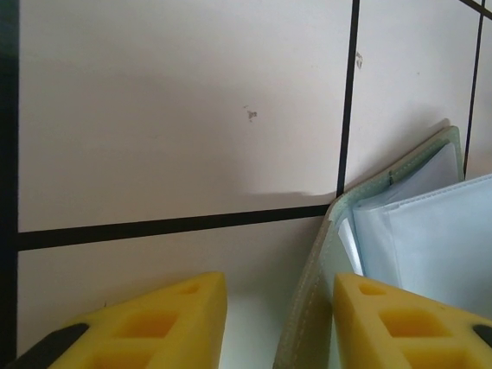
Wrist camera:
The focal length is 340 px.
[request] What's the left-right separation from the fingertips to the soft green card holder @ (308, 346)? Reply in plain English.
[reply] Around 0.7 centimetres right.
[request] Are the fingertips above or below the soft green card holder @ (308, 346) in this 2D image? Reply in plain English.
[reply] The fingertips appear above the soft green card holder @ (308, 346) in the 2D image.
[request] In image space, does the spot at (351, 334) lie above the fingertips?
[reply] No.
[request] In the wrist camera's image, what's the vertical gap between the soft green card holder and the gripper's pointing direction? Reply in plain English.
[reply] I'd say 0.6 centimetres down.
